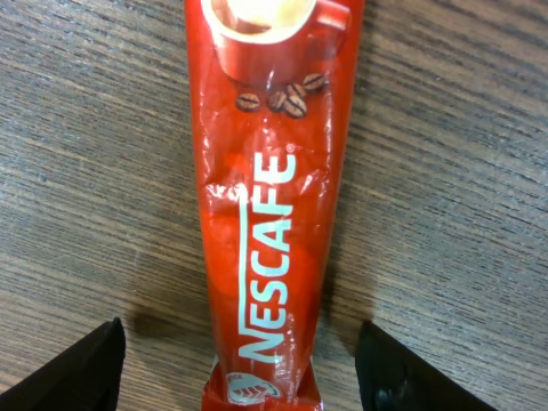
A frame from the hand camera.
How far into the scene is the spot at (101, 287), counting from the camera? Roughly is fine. The distance between the lens and the spot at (101, 287) is 9 cm.
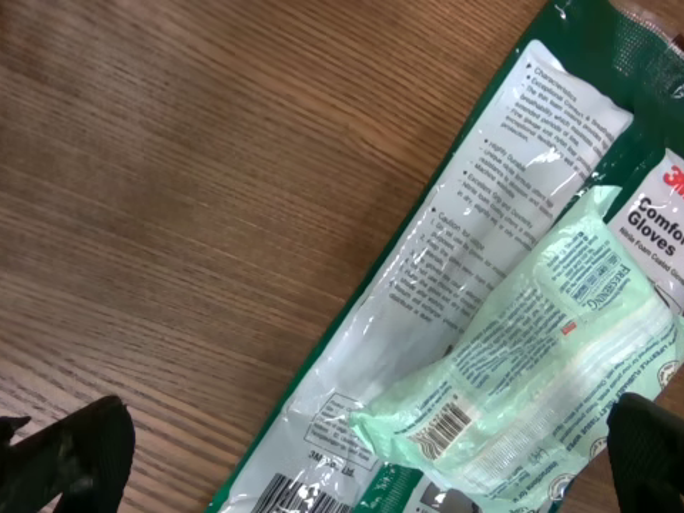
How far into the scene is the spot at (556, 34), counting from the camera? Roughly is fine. The distance between the lens and the spot at (556, 34) is 18 cm.
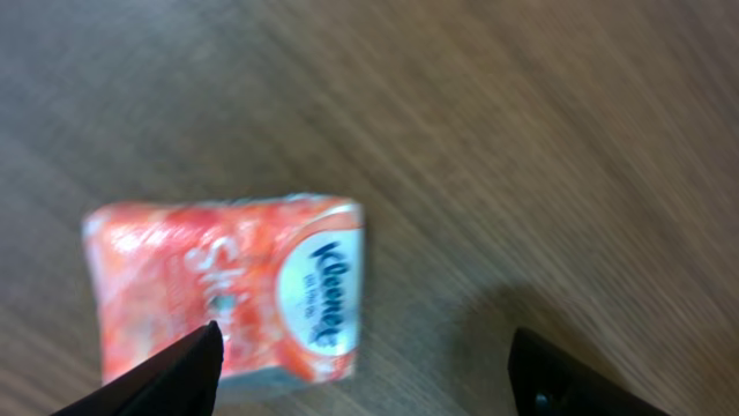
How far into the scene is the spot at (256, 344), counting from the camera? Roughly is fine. The distance between the lens and the spot at (256, 344) is 12 cm.
